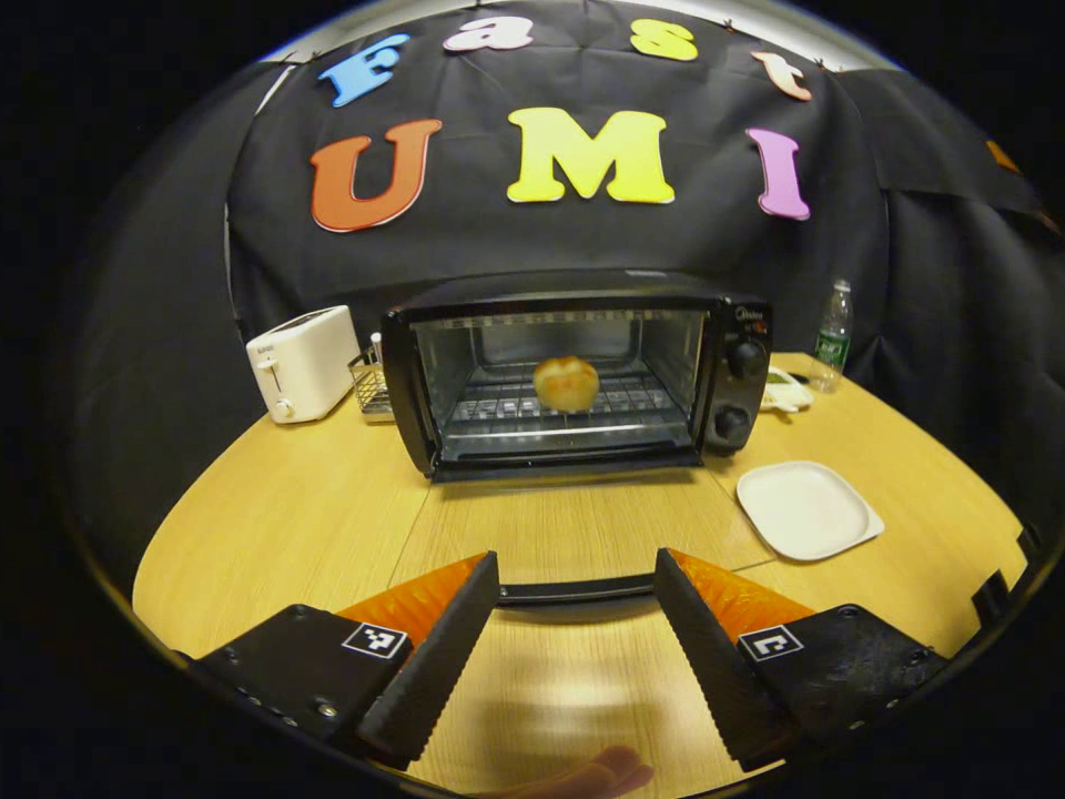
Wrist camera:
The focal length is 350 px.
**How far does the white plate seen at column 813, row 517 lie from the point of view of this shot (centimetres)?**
~27.6 cm

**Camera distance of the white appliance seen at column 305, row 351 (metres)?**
~0.392 m

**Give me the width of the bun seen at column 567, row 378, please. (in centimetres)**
~6.6 cm

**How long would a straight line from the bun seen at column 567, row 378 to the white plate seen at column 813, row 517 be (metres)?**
~0.295 m

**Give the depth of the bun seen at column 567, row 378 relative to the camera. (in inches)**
~13.9 in

